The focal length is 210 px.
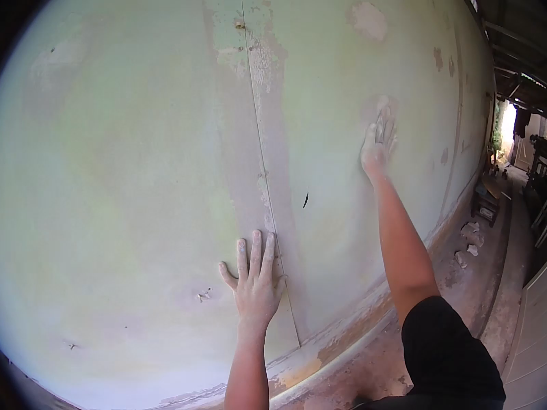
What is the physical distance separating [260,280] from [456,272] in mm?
2232

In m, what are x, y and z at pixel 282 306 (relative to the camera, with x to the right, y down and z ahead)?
(0.019, 0.268, 0.512)

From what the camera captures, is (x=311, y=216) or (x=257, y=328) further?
(x=311, y=216)

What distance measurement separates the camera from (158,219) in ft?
0.909

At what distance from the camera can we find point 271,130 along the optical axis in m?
0.314

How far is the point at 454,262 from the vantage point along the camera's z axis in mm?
1572

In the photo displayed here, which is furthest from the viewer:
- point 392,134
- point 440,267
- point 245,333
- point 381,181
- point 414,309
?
point 440,267

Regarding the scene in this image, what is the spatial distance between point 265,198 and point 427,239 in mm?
1315

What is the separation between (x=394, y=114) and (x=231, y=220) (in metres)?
0.464

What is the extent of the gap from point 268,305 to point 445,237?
8.375ft

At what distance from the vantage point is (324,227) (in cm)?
46.7

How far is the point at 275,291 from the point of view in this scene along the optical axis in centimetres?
39.4

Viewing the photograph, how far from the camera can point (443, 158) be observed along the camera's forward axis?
2.519 feet

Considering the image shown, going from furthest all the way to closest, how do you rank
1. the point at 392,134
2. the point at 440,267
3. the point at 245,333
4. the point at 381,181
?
the point at 440,267 > the point at 392,134 > the point at 381,181 > the point at 245,333

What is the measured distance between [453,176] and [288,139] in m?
1.318

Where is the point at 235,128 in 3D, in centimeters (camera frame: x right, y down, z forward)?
(-5.6, -10.9, 28.5)

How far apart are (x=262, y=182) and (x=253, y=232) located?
9.1 centimetres

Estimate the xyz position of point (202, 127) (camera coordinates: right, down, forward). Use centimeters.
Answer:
(-9.8, -10.6, 26.1)

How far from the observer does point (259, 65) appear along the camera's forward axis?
0.260 m

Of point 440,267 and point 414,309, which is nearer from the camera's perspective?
point 414,309

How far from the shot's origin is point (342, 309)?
719 mm

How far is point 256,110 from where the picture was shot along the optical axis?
0.288m
